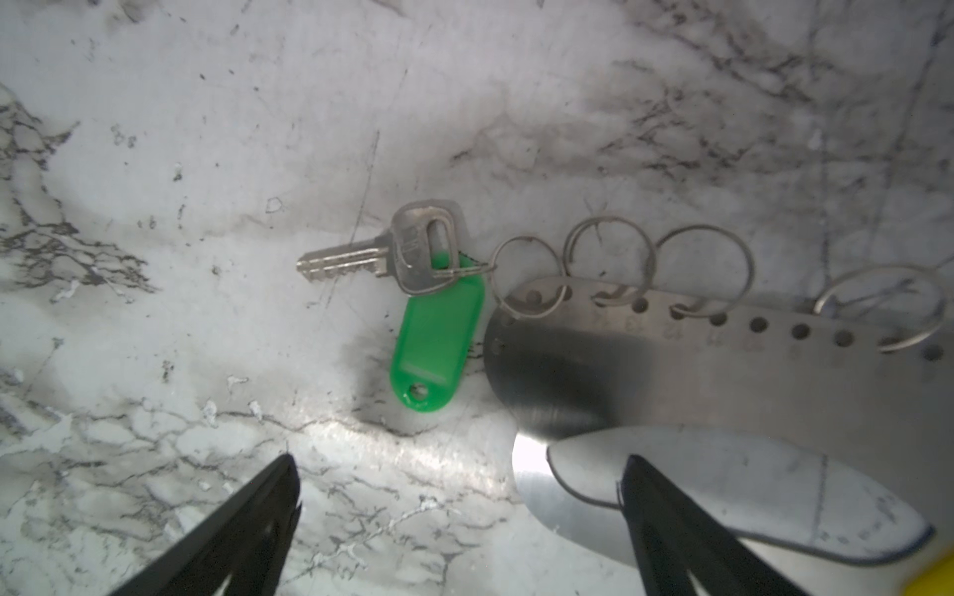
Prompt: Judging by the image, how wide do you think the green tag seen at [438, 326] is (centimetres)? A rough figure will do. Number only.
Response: 2

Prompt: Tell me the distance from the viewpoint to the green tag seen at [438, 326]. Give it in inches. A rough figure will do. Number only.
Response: 4

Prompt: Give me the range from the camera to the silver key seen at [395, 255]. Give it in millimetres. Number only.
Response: 104

